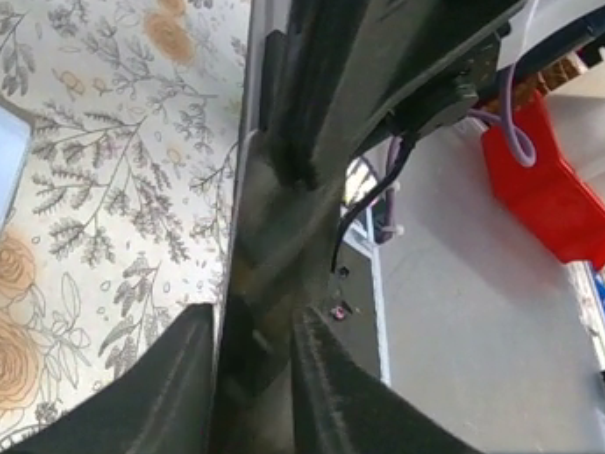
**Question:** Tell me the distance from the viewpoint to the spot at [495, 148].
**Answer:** From where the picture was taken, the spot at [495, 148] is about 82.9 centimetres away.

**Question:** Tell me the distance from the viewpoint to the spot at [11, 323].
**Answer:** From where the picture was taken, the spot at [11, 323] is about 28.0 centimetres away.

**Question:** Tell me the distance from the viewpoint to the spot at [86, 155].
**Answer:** From where the picture was taken, the spot at [86, 155] is about 35.6 centimetres away.

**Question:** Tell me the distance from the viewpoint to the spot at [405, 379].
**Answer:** From where the picture was taken, the spot at [405, 379] is about 48.6 centimetres away.

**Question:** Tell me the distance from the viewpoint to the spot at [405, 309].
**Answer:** From where the picture was taken, the spot at [405, 309] is about 53.2 centimetres away.

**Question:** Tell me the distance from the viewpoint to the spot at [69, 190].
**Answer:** From where the picture was taken, the spot at [69, 190] is about 33.6 centimetres away.

